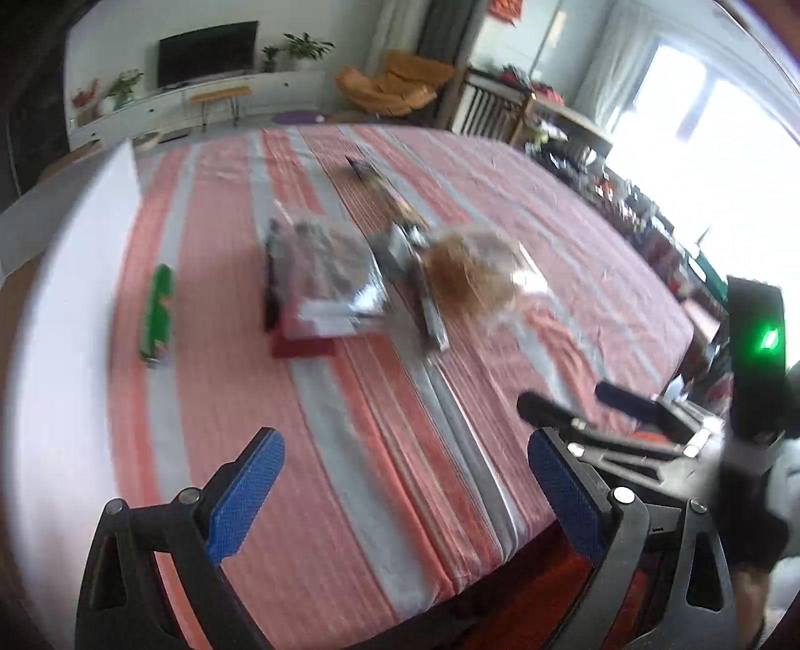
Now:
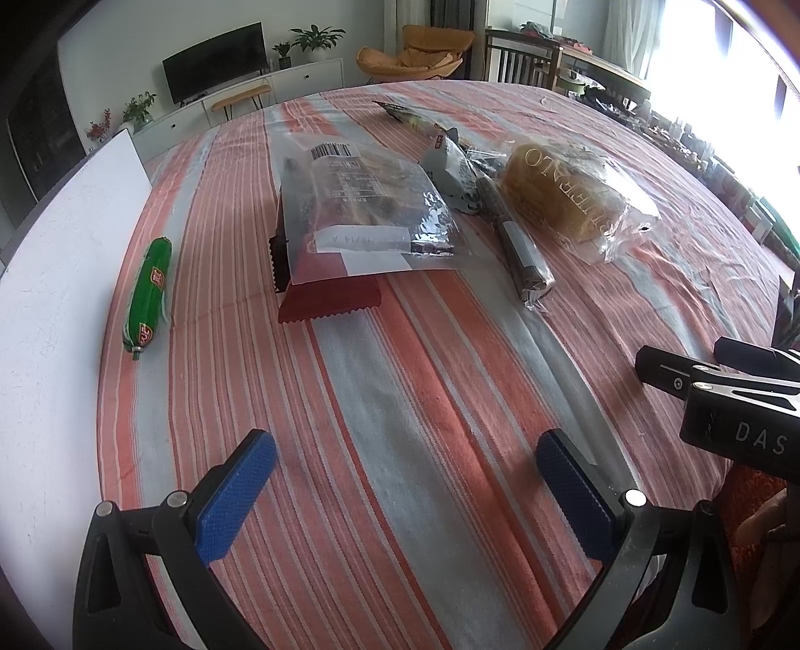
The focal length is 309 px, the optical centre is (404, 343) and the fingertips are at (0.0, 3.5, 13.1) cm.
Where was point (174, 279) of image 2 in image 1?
[176, 303]
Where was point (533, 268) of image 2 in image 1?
[434, 336]
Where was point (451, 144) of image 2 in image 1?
[396, 228]
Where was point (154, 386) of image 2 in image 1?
[165, 391]
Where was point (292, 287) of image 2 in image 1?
[281, 338]
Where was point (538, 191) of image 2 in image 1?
[452, 273]
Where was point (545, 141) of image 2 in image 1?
[469, 234]
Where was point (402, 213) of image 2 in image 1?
[353, 289]
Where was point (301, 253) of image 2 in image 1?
[288, 316]
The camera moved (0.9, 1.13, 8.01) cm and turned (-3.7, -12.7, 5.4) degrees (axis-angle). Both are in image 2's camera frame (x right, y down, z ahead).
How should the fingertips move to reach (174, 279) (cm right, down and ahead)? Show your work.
Match in image 1: (176, 303)
Lens distortion: significant, but it mostly cancels in the depth
With the camera's turn undone = (176, 303) rotated by (3.7, 12.7, -5.4) degrees = (264, 305)
Parallax in x = 264 - 174 = 90 px
Pixels from centre = 264 - 404 = -140 px
Depth = (focal length * move right - pixels from centre * move ahead) / parallax = (309 * 0.9 - (-140) * 8.01) / 90 = (278.1 - (-1121.4)) / 90 = 1399.5 / 90 = 15.6 cm
Right of the camera ≈ -14.9 cm
Down from the camera ≈ -4.2 cm
Offset = (right, down, depth) - fingertips = (-14.9, -4.2, 15.6) - (0.0, 3.5, 13.1) = (-14.9, -7.7, 2.5) cm
Between the fingers? no
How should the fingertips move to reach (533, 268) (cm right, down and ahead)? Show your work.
Match in image 1: (434, 336)
Lens distortion: too large to triangulate
Estimated depth ≈ 13.5 cm
Right of the camera ≈ 6.1 cm
Down from the camera ≈ -3.6 cm
Offset = (right, down, depth) - fingertips = (6.1, -3.6, 13.5) - (0.0, 3.5, 13.1) = (6.1, -7.1, 0.4) cm
Between the fingers? no
